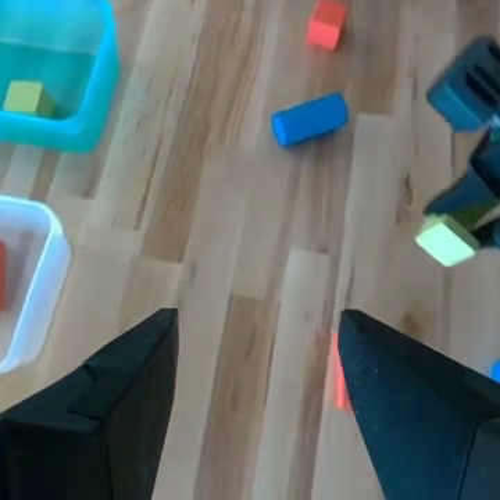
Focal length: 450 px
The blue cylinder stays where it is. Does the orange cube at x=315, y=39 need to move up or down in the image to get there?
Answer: Down.
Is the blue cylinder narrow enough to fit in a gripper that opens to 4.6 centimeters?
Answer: Yes.
